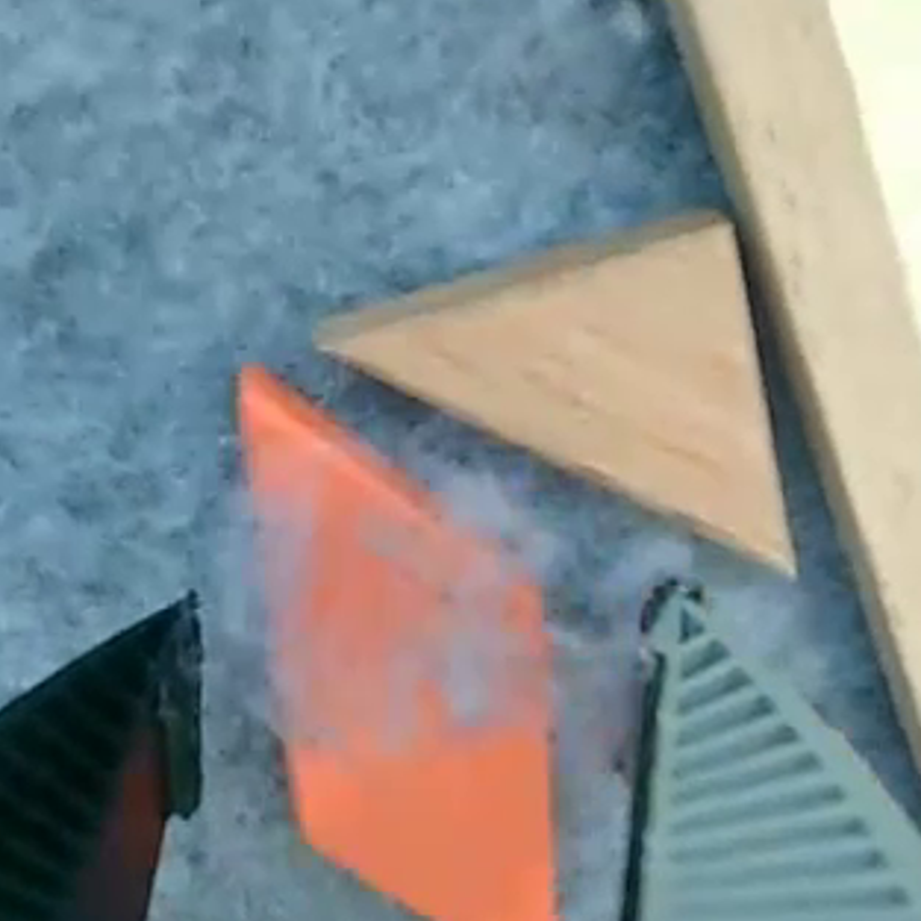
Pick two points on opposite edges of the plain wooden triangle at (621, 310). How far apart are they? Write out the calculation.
Actual size ≈ 2.1 cm
Edge pixels: (550, 461), (664, 221)
Apparent size = √((664 − 550)² + (461 − 221)²) = 266 px
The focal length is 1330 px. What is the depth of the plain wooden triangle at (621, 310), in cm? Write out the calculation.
Distance = focal length × actual size ÷ apparent size = 1330 × 2.1 ÷ 266 = 10.5 cm
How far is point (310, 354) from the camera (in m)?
0.116
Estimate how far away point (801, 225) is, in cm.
10.2
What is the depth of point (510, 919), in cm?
12.4
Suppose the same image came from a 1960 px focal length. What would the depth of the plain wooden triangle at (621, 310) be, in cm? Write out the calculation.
Distance = focal length × actual size ÷ apparent size = 1960 × 2.1 ÷ 266 = 15.5 cm
